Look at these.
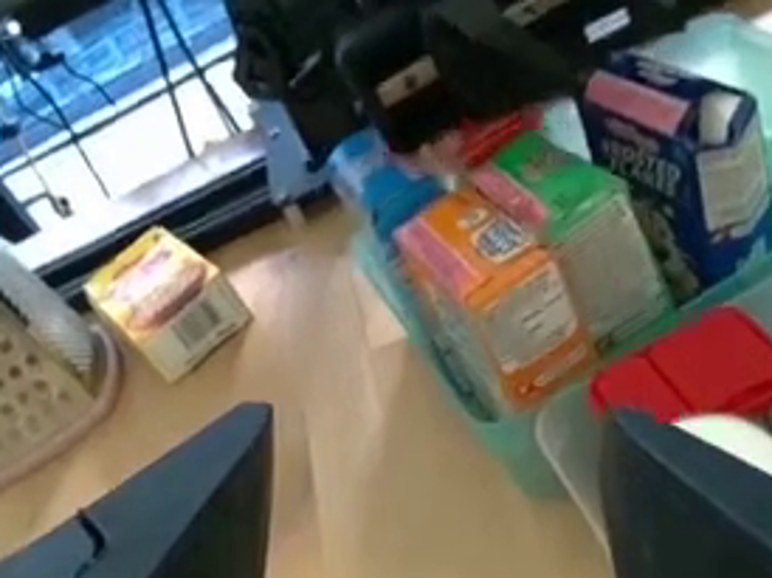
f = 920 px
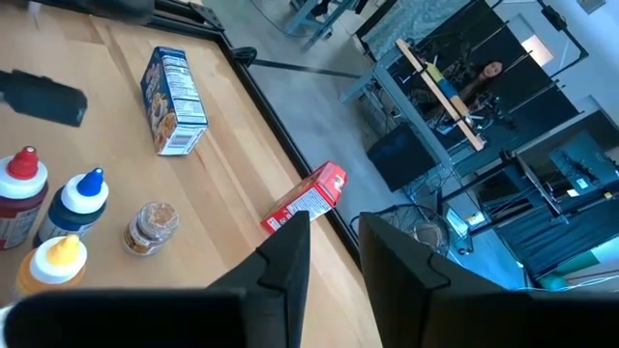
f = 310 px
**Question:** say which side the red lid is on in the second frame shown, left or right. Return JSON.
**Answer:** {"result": "left"}

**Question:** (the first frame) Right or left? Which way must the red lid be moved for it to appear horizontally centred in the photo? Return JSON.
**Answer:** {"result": "left"}

